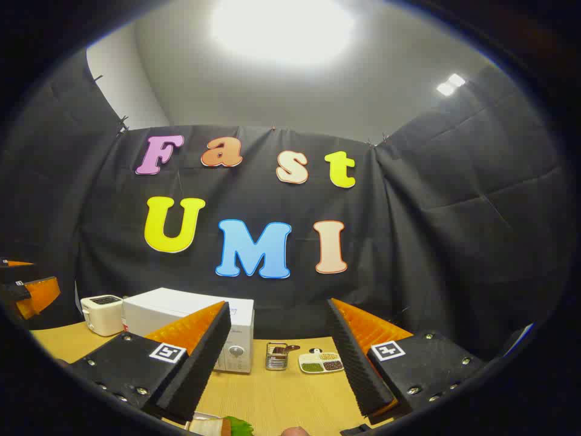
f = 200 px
measured depth of the surface at (166, 238) (millimeters):
773
front-most of the surface at (234, 115), the surface at (245, 264):
surface at (245, 264)
depth to the surface at (265, 169) (millimeters):
1006
